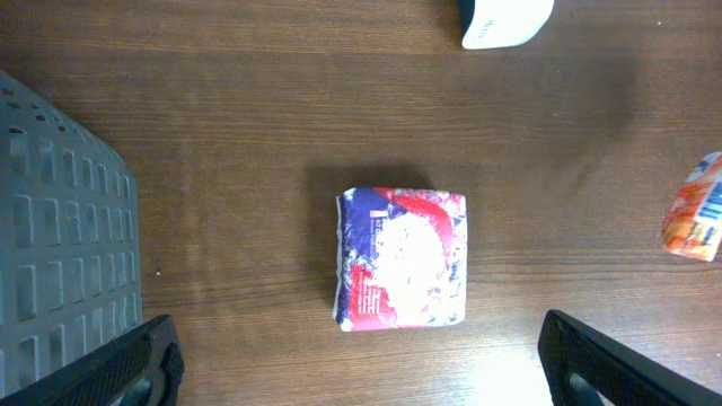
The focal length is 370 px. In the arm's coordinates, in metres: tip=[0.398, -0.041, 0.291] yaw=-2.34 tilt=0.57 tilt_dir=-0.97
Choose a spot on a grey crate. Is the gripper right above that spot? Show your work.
Grey crate: pixel (71, 303)
Spot straight below the gripper: (325, 264)
Offset right in the image ~ -0.164 m
Offset up in the image ~ -0.018 m
Image right, in the arm's axes = (cos(yaw), sin(yaw)) = (cos(-2.34), sin(-2.34)) = (-0.696, -0.718)
Image up, in the arm's axes = (-sin(yaw), cos(yaw)) = (0.718, -0.696)
Move = offset right * image right + offset up * image up = -0.164 * (-0.696, -0.718) + (-0.018) * (0.718, -0.696) = (0.101, 0.130) m
Target = tip + move = (0.398, -0.041) + (0.101, 0.130) = (0.499, 0.089) m
Length of the move = sqrt(0.101**2 + 0.130**2) = 0.165 m
Lined up (within 0.02 m)? 0.165 >= 0.02, so no
